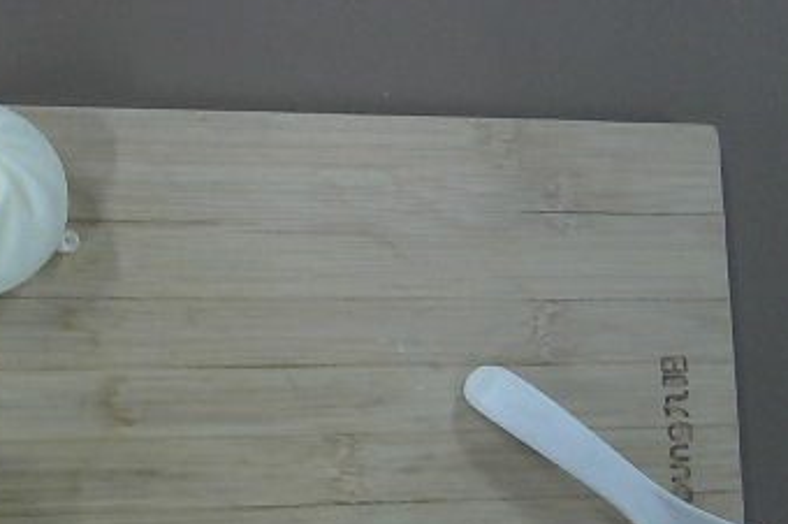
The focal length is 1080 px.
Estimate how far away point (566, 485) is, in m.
0.370
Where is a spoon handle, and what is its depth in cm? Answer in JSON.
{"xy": [501, 395], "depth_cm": 35.9}
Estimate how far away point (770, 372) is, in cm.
39.9
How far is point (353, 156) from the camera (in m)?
0.373
